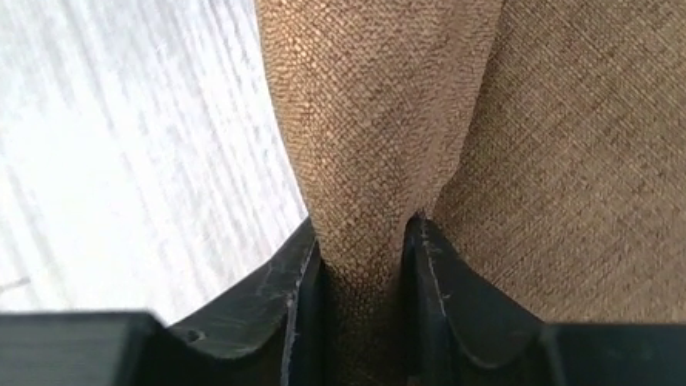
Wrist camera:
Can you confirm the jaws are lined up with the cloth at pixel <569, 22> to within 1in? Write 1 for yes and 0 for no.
0
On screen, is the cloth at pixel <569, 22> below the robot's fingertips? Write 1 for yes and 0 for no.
0.
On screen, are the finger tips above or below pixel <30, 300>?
Above.
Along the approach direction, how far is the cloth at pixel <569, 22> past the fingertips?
Approx. 2.4cm.
